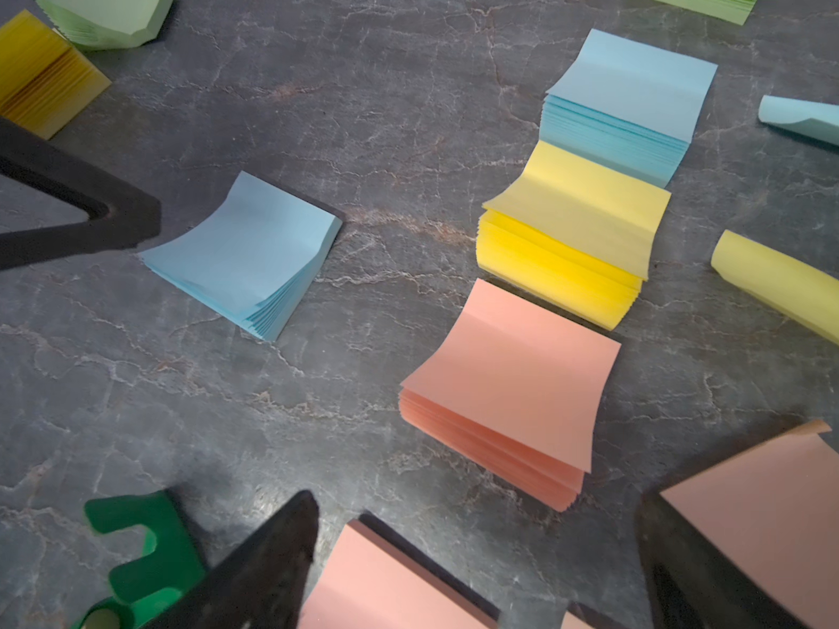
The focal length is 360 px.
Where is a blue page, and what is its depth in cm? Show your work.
Position in the image: (641, 83)
Opposite edges: (576, 59), (703, 104)
Size in the image = sqrt((703 - 576)^2 + (104 - 59)^2) = 135 px
Real size ≈ 7.5 cm
Distance from the camera = focal length * real size / size in the image = 360 * 7.5 / 135 = 20.0 cm
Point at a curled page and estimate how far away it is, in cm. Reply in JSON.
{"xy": [801, 291], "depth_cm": 17.0}
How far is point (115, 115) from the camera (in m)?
0.268
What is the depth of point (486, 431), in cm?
13.5
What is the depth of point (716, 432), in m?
0.163
